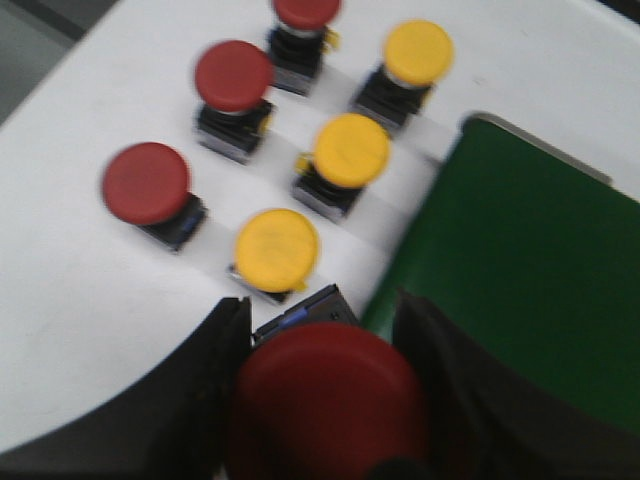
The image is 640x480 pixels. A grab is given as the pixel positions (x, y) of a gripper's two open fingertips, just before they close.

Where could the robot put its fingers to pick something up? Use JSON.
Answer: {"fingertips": [[99, 232], [212, 170]]}

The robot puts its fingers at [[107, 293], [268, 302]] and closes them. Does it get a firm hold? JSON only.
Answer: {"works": false, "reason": "finger_hits_object"}

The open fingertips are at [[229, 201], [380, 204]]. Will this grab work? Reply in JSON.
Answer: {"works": false, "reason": "slips"}

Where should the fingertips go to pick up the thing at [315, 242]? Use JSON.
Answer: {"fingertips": [[216, 245], [332, 275]]}

